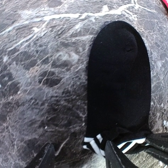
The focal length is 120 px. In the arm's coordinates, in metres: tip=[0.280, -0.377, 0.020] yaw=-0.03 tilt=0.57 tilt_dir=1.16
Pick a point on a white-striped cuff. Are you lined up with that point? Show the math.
White-striped cuff: at (129, 144)
Where the gripper would land: (77, 144)
Gap right in the picture ≈ 0.047 m
Gap up in the picture ≈ -0.004 m
Picture right, in the arm's axes = (cos(yaw), sin(yaw)) = (cos(-0.03), sin(-0.03)) = (1.000, -0.030)
Picture up, in the arm's axes = (-sin(yaw), cos(yaw)) = (0.030, 1.000)
Move = gap right · picture right + gap up · picture up = 0.047 · (1.000, -0.030) + (-0.004) · (0.030, 1.000) = (0.047, -0.005) m
Target = tip + move = (0.280, -0.377) + (0.047, -0.005) = (0.327, -0.382) m
Distance to move = √(0.047² + (-0.005)²) = 0.047 m
Lined up (within 0.02 m)? 0.047 ≥ 0.02, so no
